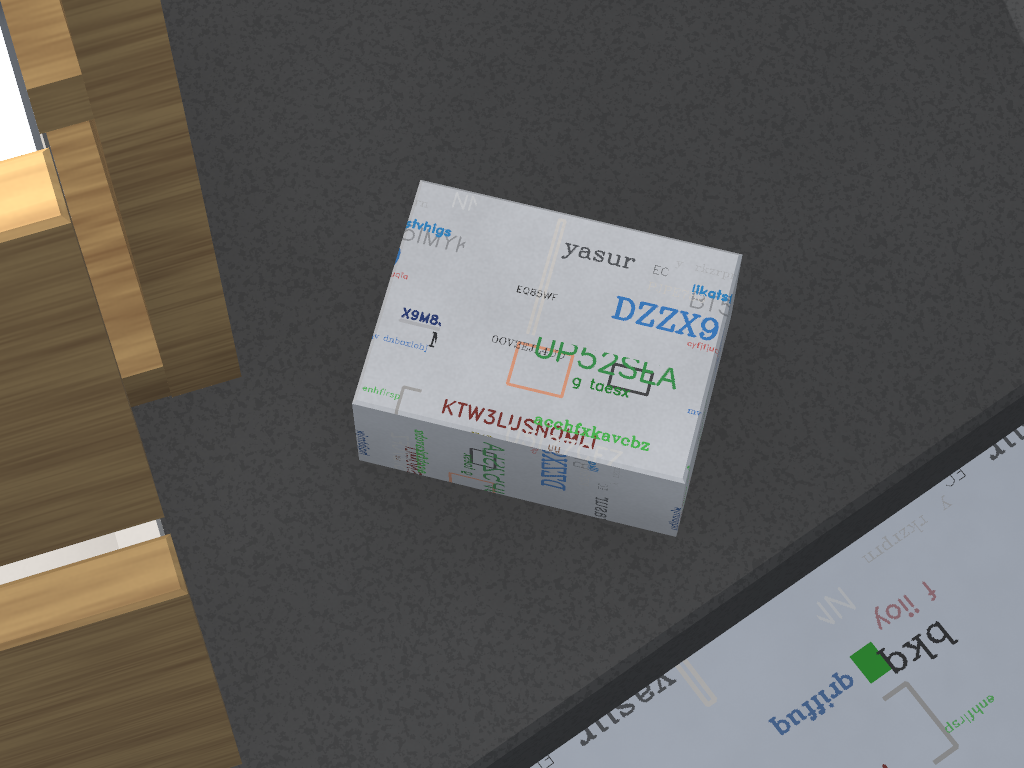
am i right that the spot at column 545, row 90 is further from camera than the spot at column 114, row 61 Yes
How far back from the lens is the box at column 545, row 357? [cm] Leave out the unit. 61.3
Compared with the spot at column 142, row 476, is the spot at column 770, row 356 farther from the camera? Yes
